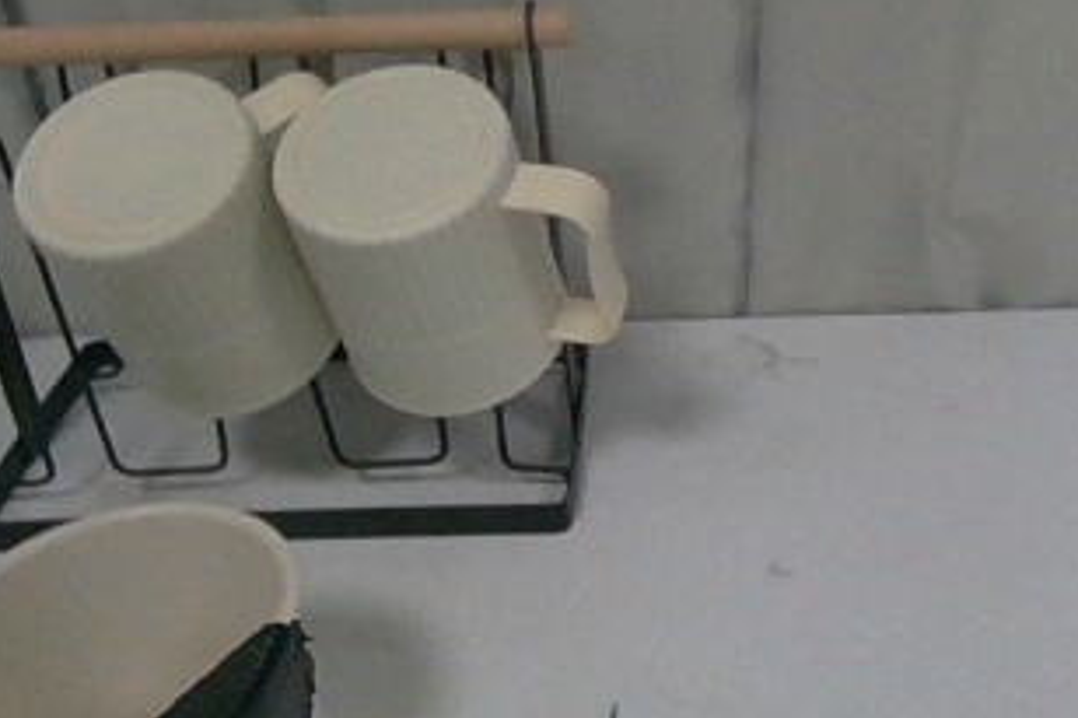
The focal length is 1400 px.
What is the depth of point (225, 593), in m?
0.397
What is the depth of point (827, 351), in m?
0.615
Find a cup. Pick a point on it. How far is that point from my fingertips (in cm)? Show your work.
Where the fingertips would meet: pixel (818, 631), depth ≈ 10.0 cm
Cup: pixel (414, 204), depth ≈ 41.5 cm
Ahead = object depth - fingertip depth = 41.5 - 10.0 = 31.5 cm
Right of the fingertips ≈ -9.5 cm
Down from the fingertips ≈ -5.6 cm
Straight-line distance = sqrt(ahead^2 + right^2 + down^2) = sqrt(31.5^2 + (-9.5)^2 + (-5.6)^2) = 33.4 cm
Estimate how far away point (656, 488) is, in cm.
53.5
